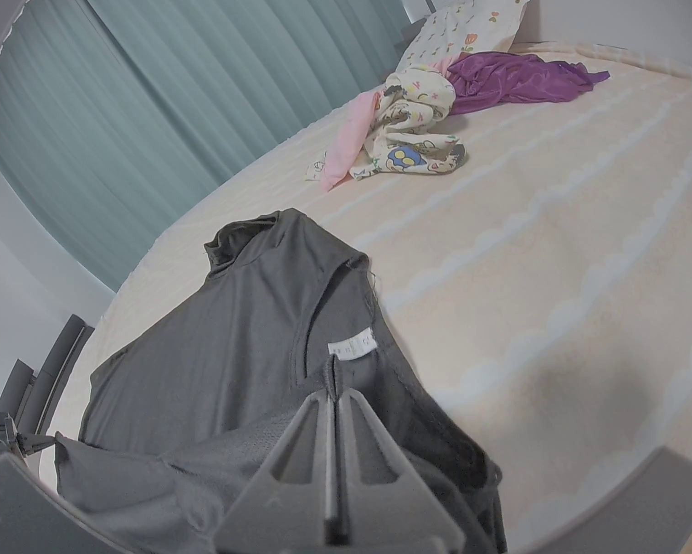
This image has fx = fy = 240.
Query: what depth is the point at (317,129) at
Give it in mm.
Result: approximately 796 mm
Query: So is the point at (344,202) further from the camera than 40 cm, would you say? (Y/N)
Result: N
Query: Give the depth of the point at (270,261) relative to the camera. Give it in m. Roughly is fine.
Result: approximately 0.27 m
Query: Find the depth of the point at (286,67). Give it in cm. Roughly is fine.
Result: approximately 106 cm
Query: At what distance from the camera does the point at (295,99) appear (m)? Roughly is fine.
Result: approximately 1.19 m
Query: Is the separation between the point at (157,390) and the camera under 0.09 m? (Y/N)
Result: N
